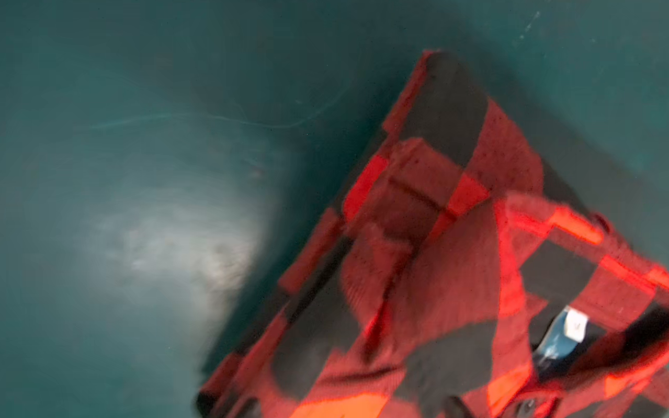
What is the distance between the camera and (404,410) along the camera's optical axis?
12.5 centimetres

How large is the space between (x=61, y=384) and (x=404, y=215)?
0.188 metres

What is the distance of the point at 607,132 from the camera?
0.175 m

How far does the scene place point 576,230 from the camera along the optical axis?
121 millimetres

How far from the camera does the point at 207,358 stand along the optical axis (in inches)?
7.27

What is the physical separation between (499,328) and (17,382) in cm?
22.0

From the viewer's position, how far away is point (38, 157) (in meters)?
0.145

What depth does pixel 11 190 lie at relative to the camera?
14.8 centimetres

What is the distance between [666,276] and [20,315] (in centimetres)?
28.8

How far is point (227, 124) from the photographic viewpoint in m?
0.150

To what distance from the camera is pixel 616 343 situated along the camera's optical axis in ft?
0.508

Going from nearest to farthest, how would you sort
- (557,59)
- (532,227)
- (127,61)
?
(532,227) < (127,61) < (557,59)

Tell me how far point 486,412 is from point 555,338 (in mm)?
43

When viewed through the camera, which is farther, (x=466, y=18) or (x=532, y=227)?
(x=466, y=18)

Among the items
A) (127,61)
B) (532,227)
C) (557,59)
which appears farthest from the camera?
(557,59)

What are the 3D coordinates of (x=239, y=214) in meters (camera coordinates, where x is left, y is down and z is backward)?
(0.043, 0.003, -0.163)

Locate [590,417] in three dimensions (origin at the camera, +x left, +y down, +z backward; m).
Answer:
(-0.124, 0.095, -0.160)

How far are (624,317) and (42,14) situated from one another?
0.256 metres

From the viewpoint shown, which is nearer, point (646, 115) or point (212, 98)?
point (212, 98)

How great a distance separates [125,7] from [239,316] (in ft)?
0.426

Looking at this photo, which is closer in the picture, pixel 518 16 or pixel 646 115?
pixel 518 16

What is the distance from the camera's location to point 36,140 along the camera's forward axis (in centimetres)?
14.3

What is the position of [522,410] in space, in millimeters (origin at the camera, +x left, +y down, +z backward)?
(-84, 84, -148)
